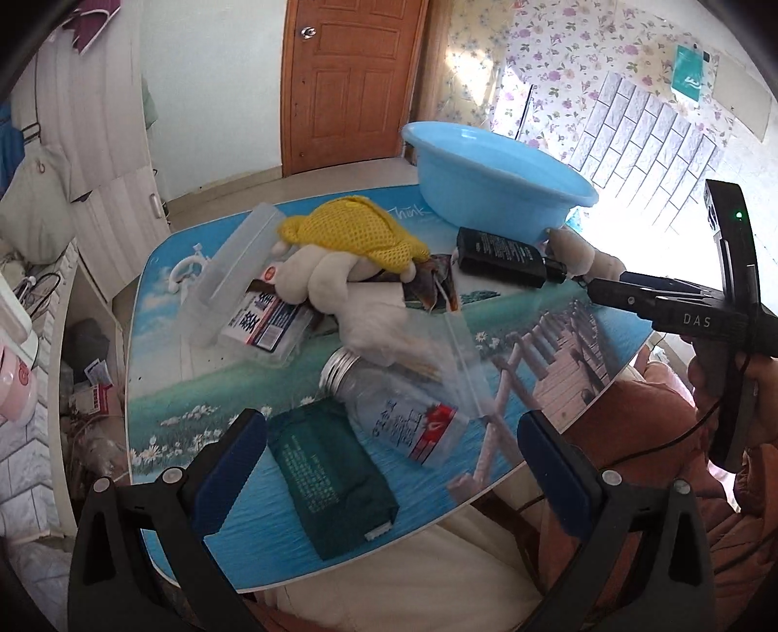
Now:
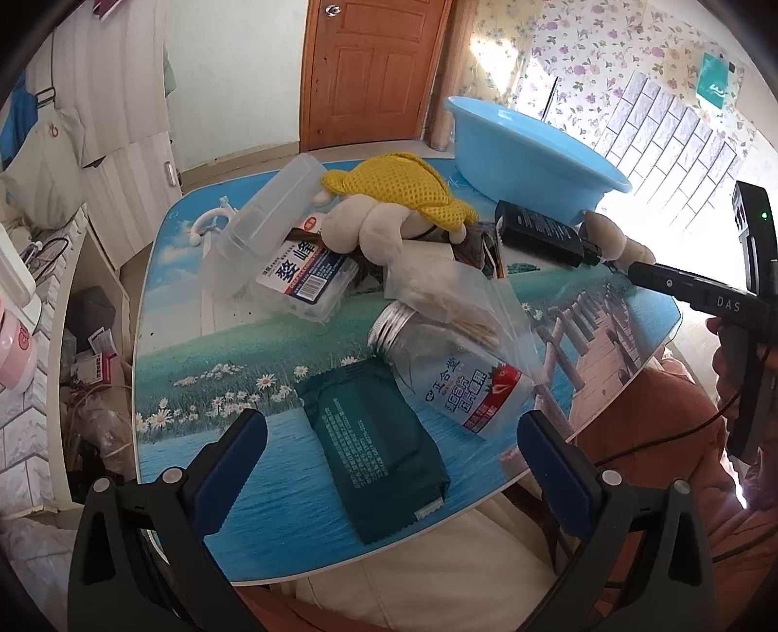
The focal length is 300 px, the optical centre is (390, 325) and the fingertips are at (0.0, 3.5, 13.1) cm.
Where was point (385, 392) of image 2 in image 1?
[337, 429]
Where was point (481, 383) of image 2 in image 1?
[417, 422]
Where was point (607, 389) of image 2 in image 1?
[567, 411]
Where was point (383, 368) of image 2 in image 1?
[337, 406]
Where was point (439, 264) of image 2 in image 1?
[378, 311]
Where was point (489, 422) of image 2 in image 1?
[431, 454]
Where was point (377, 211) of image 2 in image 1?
[324, 262]
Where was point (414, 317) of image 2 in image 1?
[357, 362]
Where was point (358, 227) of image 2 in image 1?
[306, 281]
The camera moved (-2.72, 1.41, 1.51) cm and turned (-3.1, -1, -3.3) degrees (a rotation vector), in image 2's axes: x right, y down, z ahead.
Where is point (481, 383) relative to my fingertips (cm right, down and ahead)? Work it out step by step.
In image 1: (417, 422)
Lens distortion: small
Without the rotation = (417, 422) rotated by (3.1, 1, 3.3) degrees = (417, 406)
Shift in x = 417 - 481 = -64 px
Pixels from centre = 417 - 390 = 27 px
Depth = (focal length * move right - pixels from centre * move ahead) / shift = (300 * (-2.72) - 27 * 1.51) / (-64) = (-816 - 40.77) / (-64) = -856.77 / (-64) = 13.4 cm
Right of the camera: about 4.2 cm
Down from the camera: about 2.7 cm
From the fingertips = (right, down, depth) - fingertips = (4.2, 2.7, 13.4) - (0.0, 3.5, 13.1) = (4.2, -0.8, 0.3) cm
Between the fingers? maybe
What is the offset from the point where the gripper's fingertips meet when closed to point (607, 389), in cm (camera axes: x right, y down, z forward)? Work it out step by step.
In image 1: (567, 411)
Lens distortion: too large to triangulate
Depth: about 17.3 cm
Right of the camera: about 15.8 cm
Down from the camera: about 4.7 cm
From the fingertips = (right, down, depth) - fingertips = (15.8, 4.7, 17.3) - (0.0, 3.5, 13.1) = (15.8, 1.2, 4.2) cm
Between the fingers? no
